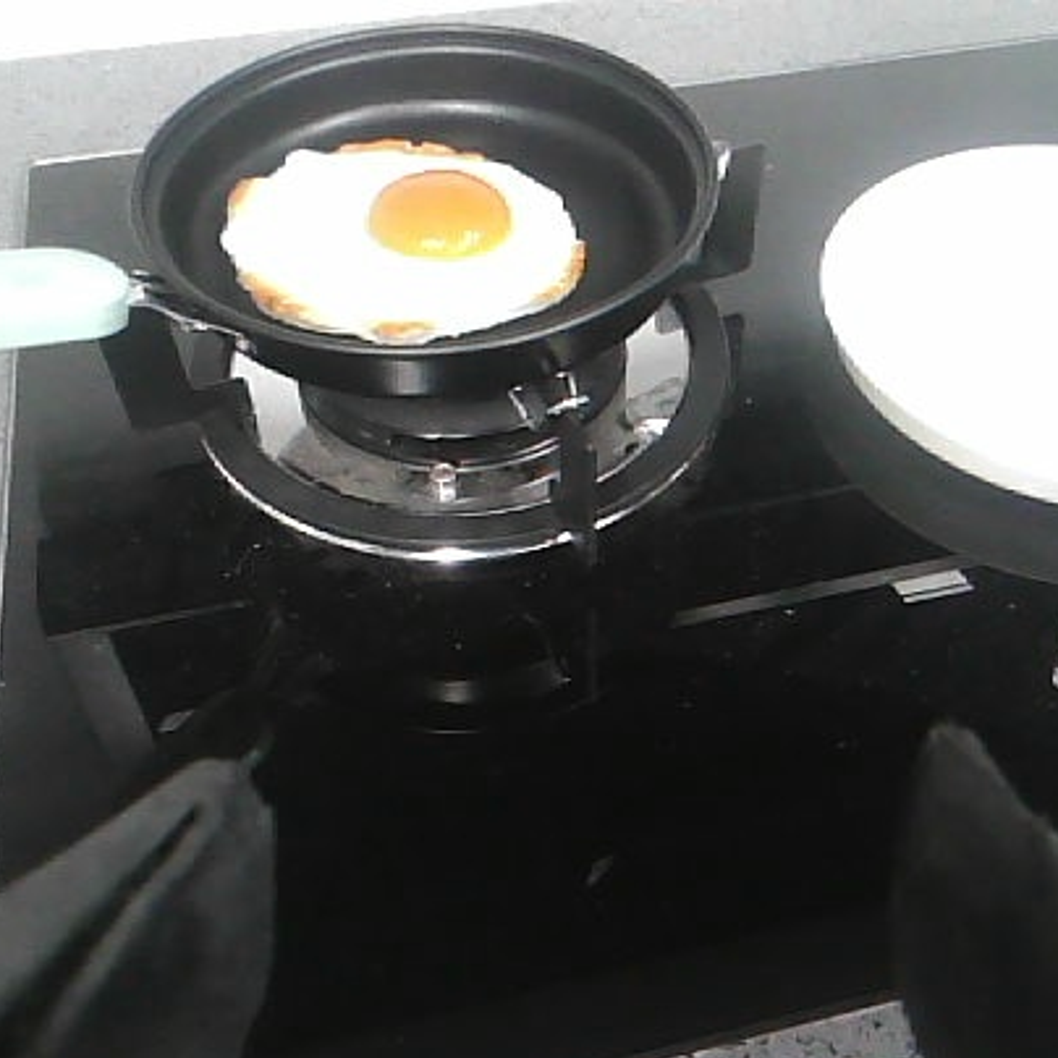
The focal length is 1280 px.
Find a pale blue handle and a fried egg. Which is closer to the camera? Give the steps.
Pale blue handle: pixel (3, 299), depth ~ 28.9 cm
Fried egg: pixel (388, 242), depth ~ 36.5 cm
Comparison: 28.9 < 36.5
Answer: pale blue handle
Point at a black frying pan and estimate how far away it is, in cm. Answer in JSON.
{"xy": [551, 106], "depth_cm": 41.7}
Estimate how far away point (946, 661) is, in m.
0.359
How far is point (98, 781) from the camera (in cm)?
33.3
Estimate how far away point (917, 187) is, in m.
0.479
